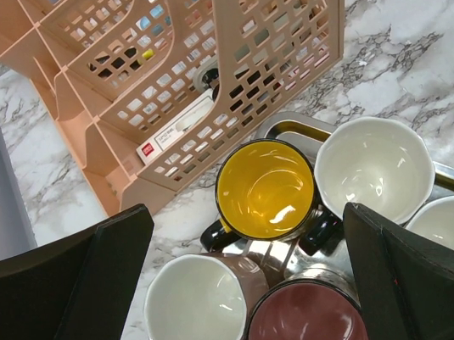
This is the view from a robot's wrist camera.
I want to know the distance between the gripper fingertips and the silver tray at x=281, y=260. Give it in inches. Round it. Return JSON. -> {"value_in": 9}
